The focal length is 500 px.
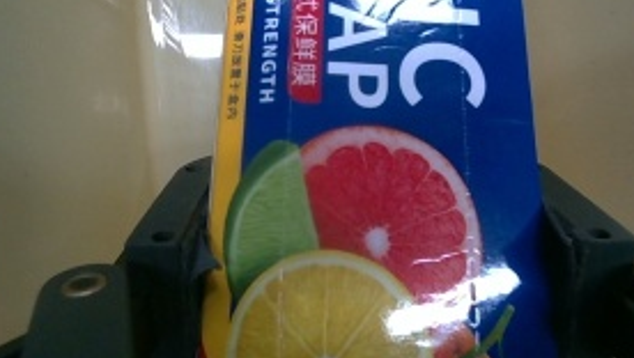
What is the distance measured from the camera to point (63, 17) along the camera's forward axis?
15.0 cm

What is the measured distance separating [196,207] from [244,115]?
17mm

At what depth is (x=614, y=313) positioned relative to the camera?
0.251 ft

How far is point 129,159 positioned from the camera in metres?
0.21

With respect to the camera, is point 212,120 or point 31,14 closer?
point 31,14

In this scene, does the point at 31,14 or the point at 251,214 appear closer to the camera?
the point at 251,214

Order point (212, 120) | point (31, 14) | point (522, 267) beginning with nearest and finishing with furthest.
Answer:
point (522, 267), point (31, 14), point (212, 120)

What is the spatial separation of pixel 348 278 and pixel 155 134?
18.7 cm

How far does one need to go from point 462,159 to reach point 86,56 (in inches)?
5.53

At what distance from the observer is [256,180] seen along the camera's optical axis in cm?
8.0

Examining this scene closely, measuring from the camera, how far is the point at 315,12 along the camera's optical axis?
8.7 cm

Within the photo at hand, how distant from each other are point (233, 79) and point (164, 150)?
0.556ft

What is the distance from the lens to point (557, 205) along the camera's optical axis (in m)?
0.08

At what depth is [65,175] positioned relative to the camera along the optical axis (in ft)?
0.47

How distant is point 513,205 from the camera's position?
8.2 centimetres

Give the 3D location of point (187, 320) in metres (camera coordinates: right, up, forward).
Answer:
(-0.019, -0.021, 0.075)

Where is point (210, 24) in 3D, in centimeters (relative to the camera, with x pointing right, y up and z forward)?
(-5.3, 7.6, 24.1)

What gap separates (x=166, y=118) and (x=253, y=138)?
17.3cm

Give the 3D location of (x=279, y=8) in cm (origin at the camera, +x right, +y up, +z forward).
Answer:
(-0.7, 3.0, 8.7)

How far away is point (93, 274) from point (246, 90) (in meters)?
0.04

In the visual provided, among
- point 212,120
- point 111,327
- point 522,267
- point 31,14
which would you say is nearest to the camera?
point 111,327

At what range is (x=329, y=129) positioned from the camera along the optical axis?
0.08 m

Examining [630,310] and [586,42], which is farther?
[586,42]
